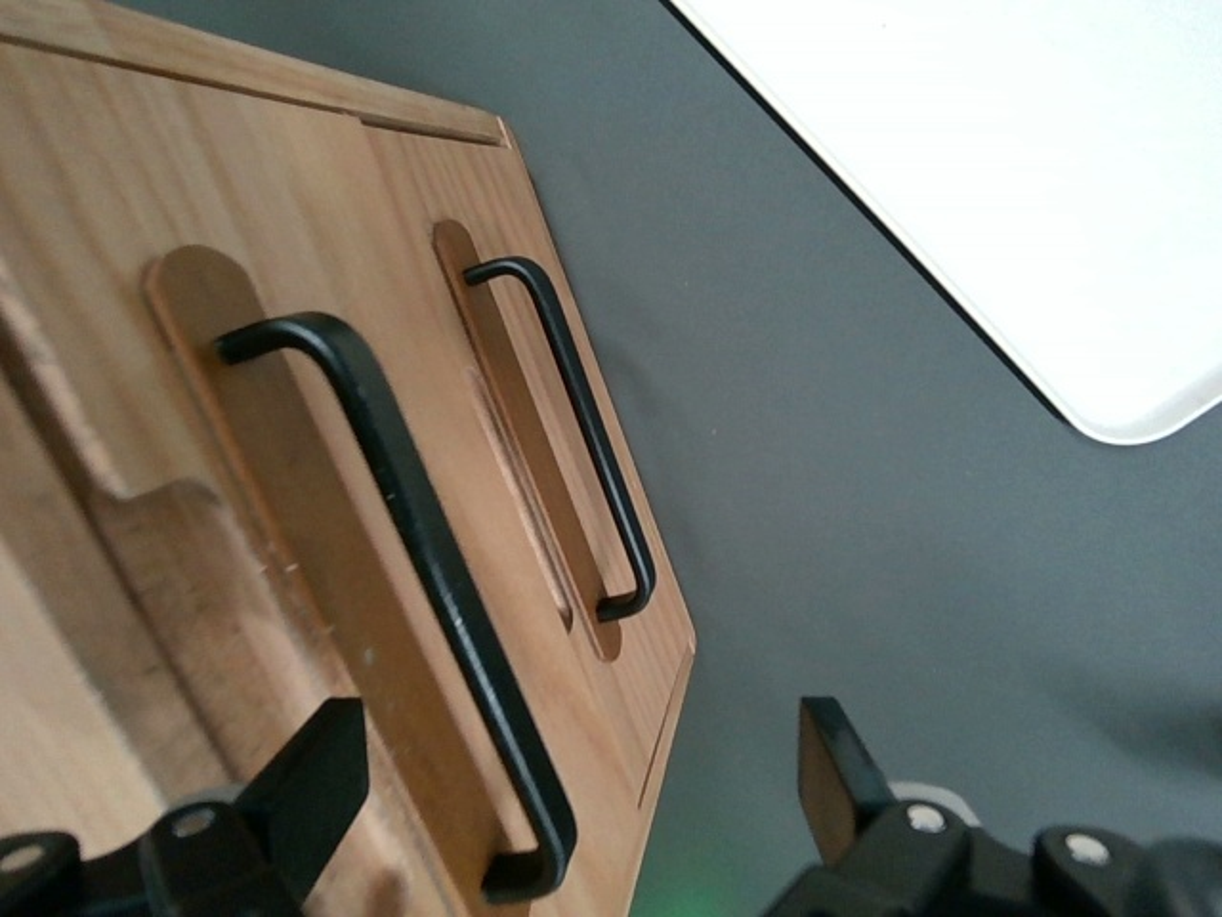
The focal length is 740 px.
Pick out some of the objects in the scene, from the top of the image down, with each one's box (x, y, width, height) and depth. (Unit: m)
1. white tray: [672, 0, 550, 443]; 0.351 m
2. wooden box: [0, 0, 695, 915]; 0.162 m

